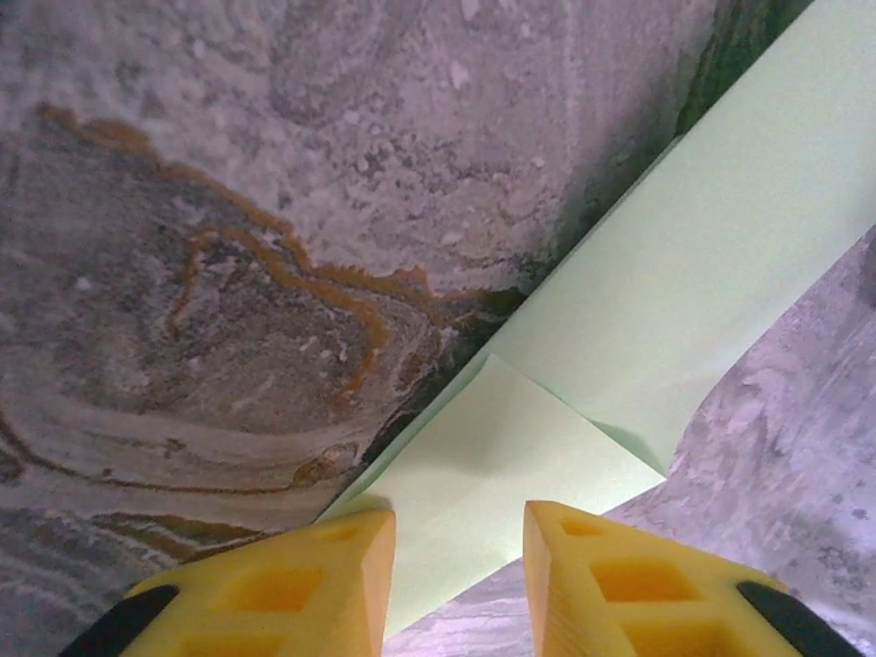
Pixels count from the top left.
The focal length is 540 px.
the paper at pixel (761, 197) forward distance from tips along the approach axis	4.0 cm.
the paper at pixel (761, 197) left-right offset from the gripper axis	6.2 cm right.
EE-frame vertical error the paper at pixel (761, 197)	4.9 cm up.
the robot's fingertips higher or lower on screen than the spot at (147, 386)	Lower.
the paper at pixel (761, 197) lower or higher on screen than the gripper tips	Higher.
